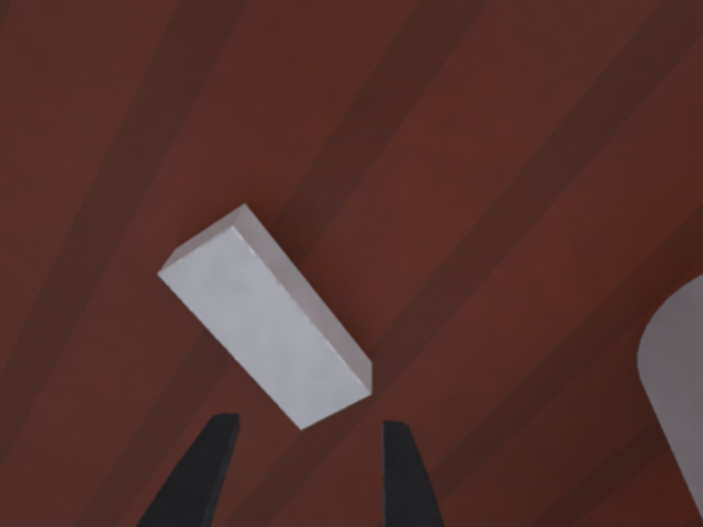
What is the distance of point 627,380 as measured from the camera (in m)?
0.185

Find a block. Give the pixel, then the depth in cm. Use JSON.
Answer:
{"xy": [269, 317], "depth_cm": 15.8}

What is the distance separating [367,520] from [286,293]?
0.375ft

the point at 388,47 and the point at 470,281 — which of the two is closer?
the point at 388,47

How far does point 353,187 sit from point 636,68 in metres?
0.078

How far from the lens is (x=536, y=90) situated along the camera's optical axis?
14.5 centimetres

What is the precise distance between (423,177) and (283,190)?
0.039 meters

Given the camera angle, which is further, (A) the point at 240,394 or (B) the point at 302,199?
(A) the point at 240,394

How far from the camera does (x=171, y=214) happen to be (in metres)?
0.164

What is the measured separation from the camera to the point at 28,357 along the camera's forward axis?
7.42 inches

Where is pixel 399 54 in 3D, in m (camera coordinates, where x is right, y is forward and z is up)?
(0.012, 0.142, 0.053)

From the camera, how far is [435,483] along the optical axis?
8.22 inches

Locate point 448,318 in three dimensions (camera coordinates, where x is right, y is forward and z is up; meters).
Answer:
(0.030, 0.177, -0.017)

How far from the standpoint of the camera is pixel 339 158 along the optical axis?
0.155 m

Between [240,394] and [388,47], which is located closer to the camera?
[388,47]

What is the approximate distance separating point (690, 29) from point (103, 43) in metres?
0.145

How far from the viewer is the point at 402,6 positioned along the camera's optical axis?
5.39 inches

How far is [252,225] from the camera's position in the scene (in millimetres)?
157
